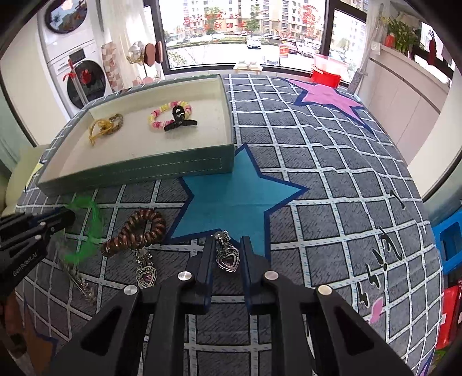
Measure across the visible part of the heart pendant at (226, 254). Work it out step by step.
Physical span ≈ 3.1 cm
Endpoints: (225, 230), (228, 272)
Span in pixels = sqrt((228 - 225)^2 + (272 - 230)^2) = 42 px
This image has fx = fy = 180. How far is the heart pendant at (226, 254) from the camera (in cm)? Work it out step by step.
Distance from the camera = focal length * physical span / span in pixels = 180 * 3.1 / 42 = 13.3 cm
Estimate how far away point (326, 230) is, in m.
0.135
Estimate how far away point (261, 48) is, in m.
1.345
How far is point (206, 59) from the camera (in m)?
1.503
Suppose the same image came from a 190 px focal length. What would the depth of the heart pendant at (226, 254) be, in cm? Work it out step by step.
Distance from the camera = focal length * physical span / span in pixels = 190 * 3.1 / 42 = 14.0 cm
